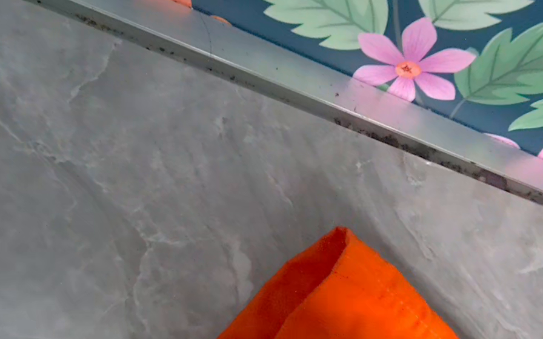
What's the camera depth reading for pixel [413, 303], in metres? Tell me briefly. Maybe 0.163 m.
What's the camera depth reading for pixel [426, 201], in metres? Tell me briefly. Maybe 0.198 m.
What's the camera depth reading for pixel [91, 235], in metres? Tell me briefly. Maybe 0.167 m.
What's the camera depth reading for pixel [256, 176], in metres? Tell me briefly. Maybe 0.185 m.
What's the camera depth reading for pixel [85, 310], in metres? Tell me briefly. Maybe 0.159 m.
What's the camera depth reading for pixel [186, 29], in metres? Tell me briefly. Maybe 0.214 m.
